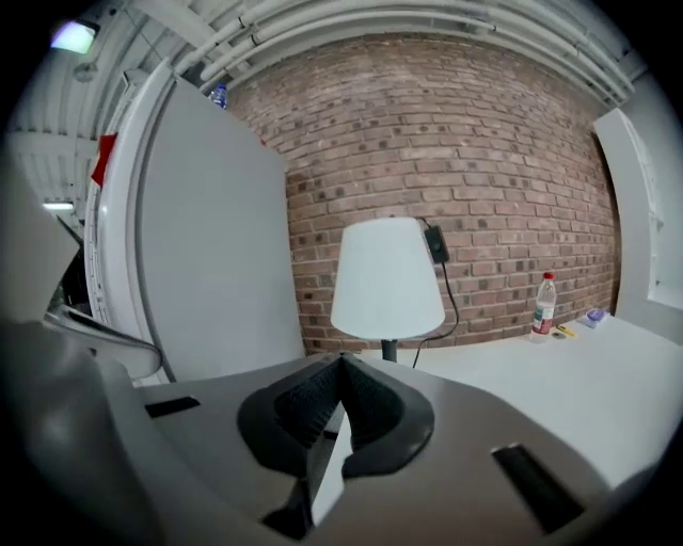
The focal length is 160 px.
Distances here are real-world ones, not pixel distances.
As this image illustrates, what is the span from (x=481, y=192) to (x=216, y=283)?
887 mm

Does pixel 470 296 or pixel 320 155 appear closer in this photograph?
pixel 470 296

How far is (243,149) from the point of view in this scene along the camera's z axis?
355 millimetres

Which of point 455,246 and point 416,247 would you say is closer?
point 416,247

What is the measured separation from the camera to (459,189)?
0.491 metres

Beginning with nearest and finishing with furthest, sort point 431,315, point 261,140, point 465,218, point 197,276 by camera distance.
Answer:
point 431,315, point 197,276, point 261,140, point 465,218

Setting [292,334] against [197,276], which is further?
[292,334]

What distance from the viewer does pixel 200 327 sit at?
0.240 metres

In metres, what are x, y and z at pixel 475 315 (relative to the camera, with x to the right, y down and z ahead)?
(0.529, 0.173, 0.526)

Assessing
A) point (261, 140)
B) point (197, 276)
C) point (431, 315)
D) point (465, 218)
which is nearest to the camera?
point (431, 315)

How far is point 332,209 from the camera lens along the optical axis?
0.614 m

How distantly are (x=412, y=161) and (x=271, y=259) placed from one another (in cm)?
62.8

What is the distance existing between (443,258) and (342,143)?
25.32 inches

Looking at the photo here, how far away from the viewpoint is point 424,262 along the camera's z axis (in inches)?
8.81

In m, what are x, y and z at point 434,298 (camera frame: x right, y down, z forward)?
(0.138, 0.040, 0.221)

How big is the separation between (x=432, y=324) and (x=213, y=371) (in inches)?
16.31

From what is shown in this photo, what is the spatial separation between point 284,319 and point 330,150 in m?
0.698

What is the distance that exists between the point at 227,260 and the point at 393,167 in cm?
62.8

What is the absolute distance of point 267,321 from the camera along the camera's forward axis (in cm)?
44.7

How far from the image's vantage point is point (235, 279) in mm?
345

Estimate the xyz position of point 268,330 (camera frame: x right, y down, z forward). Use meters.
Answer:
(-0.225, 0.177, 0.446)

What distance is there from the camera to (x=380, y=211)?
0.573 m

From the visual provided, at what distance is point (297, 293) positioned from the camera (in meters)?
0.694
